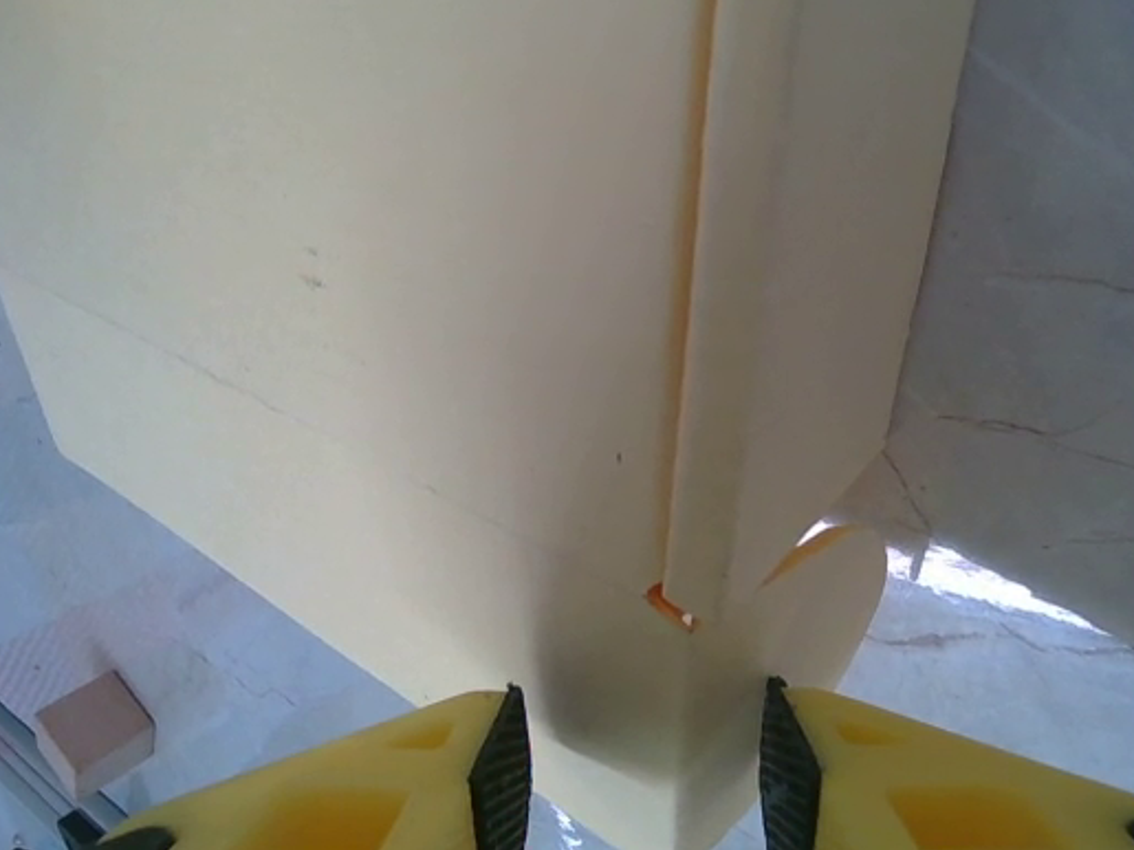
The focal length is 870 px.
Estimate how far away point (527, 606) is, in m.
0.095
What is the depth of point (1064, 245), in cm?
8.5
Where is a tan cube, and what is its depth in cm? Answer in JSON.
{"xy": [91, 732], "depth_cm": 32.6}
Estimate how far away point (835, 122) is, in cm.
7.1
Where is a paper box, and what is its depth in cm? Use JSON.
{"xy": [419, 205], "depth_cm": 8.3}
